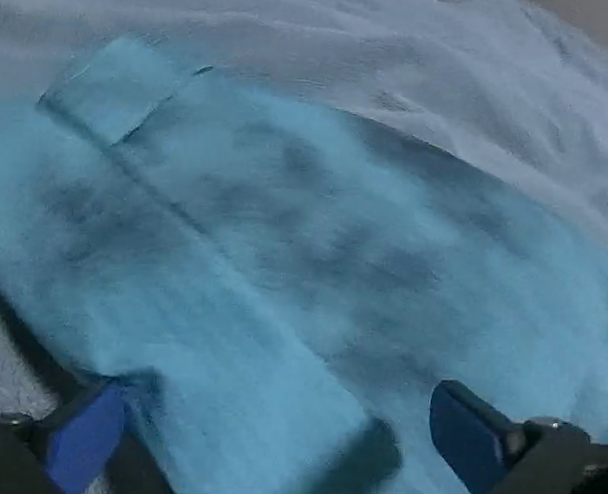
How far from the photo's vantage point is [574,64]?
84.5cm

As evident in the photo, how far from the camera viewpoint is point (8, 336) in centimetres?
17.3

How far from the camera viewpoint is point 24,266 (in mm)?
181

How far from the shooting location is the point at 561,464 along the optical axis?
0.089 meters

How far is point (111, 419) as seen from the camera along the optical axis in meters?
0.132

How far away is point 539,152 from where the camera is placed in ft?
1.565

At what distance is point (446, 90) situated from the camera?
17.58 inches

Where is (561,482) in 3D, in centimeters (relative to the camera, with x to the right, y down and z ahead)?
(3.9, 3.6, 8.2)

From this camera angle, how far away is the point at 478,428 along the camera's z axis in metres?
0.127

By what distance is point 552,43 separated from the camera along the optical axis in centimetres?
90.2
